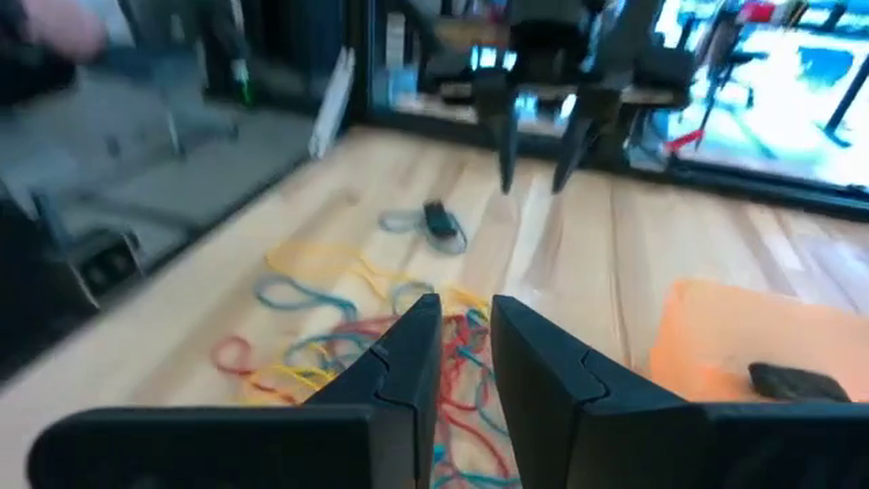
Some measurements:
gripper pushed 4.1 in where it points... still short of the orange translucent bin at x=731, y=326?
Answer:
Yep.
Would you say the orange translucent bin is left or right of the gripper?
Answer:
Right.
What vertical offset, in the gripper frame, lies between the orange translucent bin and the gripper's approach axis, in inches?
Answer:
4.2 in down.
